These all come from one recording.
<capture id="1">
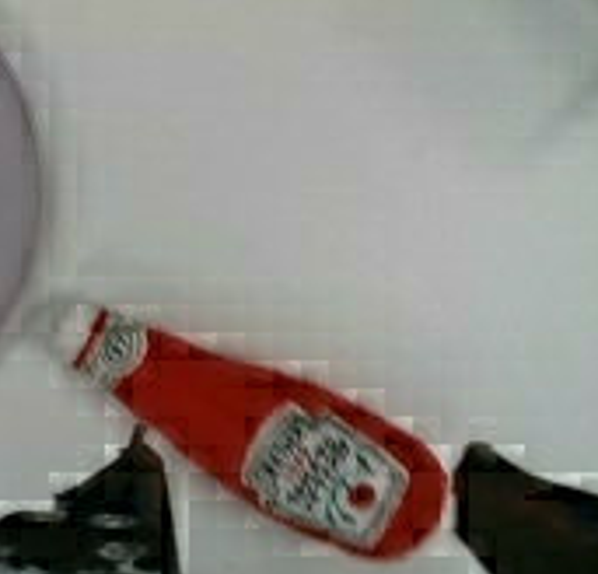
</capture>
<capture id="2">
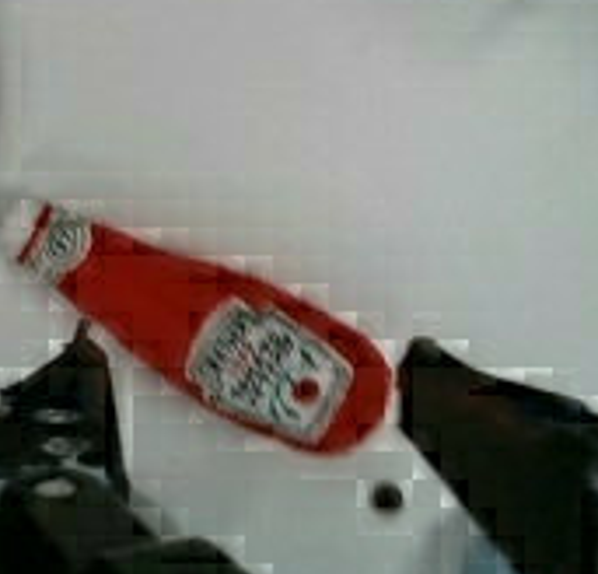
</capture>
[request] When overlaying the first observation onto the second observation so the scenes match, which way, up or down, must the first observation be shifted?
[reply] Up.
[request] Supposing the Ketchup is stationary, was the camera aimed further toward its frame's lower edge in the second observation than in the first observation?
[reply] Yes.
